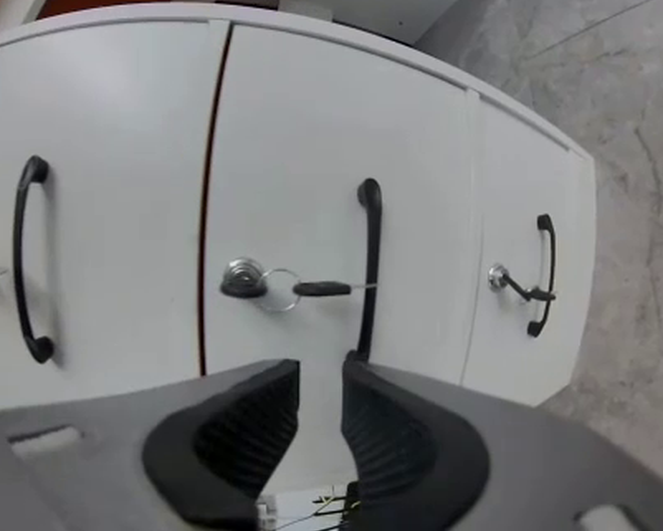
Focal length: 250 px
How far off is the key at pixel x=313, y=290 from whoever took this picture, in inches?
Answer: The camera is 4.9 inches from the key at pixel x=313, y=290.
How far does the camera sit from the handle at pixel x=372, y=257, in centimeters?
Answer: Approximately 13.9 centimeters.
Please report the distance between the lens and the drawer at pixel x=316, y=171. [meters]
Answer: 0.130 meters or so.
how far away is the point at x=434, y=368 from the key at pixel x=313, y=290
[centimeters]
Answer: Roughly 11.8 centimeters in a straight line.
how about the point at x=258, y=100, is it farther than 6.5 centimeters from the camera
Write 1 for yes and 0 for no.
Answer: 1
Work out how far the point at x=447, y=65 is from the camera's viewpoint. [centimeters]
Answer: Its depth is about 14.5 centimeters.
